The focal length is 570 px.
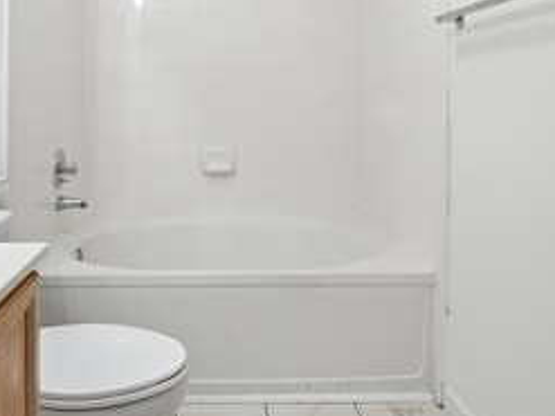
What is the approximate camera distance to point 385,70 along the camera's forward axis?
245 cm

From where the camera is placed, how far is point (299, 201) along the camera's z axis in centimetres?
296

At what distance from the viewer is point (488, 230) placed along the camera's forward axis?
170 cm

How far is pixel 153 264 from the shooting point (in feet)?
9.00

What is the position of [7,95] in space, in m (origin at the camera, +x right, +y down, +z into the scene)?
(-0.85, -0.36, 1.69)

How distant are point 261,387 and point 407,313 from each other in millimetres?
561

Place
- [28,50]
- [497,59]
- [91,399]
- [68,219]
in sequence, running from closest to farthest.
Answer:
[91,399] → [497,59] → [28,50] → [68,219]

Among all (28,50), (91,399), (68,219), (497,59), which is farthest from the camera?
(68,219)

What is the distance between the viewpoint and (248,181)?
2922 millimetres

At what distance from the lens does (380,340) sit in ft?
6.95

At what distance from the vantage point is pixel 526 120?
4.77ft

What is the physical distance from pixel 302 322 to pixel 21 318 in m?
1.26

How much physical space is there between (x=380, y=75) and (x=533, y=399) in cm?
142

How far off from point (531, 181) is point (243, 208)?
1673 millimetres

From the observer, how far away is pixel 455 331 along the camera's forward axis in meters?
1.98

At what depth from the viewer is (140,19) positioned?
271 centimetres

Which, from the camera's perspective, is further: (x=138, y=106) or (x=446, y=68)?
(x=138, y=106)

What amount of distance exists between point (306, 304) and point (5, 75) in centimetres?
125

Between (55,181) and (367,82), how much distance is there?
1.48m

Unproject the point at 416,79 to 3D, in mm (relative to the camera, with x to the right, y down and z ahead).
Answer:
(509, -491, 2121)

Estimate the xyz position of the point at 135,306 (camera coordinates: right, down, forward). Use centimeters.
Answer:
(-49, 32, 199)

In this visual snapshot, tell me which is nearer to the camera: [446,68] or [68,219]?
[446,68]

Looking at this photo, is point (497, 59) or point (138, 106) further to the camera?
point (138, 106)
